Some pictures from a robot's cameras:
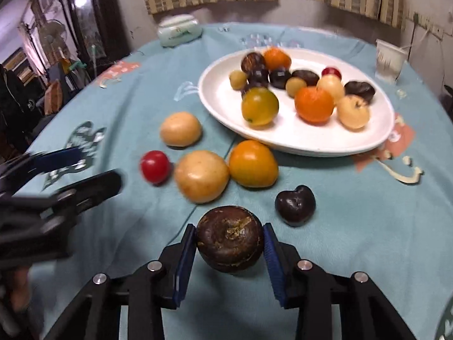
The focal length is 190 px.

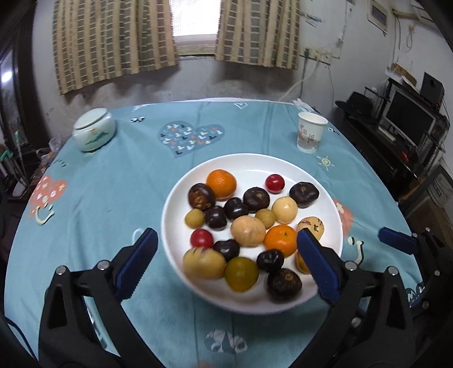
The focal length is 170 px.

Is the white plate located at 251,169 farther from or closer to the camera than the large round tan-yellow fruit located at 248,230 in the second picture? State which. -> farther
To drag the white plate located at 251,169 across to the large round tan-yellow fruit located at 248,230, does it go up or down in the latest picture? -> down
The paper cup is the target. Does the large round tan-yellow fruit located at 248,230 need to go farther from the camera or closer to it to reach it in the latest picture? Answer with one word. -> farther
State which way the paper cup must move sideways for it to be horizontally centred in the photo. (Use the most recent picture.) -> left
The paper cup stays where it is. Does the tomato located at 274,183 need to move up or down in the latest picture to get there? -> up
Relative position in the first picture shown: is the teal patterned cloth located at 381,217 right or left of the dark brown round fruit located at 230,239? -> right
